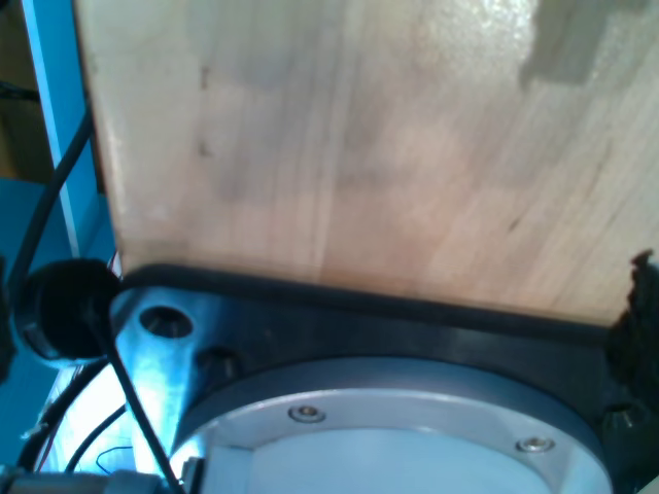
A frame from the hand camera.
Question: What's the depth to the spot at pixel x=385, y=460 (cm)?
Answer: Maybe 13.6 cm.

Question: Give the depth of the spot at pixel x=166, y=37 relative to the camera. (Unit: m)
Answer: It's 0.100 m away.

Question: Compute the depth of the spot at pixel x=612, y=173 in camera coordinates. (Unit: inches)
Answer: 4.4 in.

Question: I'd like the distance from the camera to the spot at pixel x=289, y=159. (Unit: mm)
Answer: 114 mm.

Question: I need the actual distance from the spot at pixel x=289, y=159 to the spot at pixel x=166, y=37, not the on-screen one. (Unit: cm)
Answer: About 2.9 cm.

